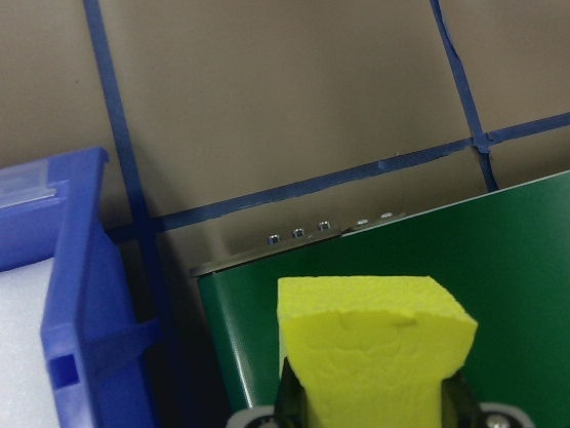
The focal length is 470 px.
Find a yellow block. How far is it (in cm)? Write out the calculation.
Location: (372, 343)
Opposite edges: (292, 367), (459, 367)
Apparent size = 459 − 292 = 167 px
True size ≈ 4.7 cm
Depth = focal length × true size ÷ apparent size = 470 × 4.7 ÷ 167 = 13.2 cm
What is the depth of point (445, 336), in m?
0.13
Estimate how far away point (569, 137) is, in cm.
36.0
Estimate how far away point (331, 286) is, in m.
0.15
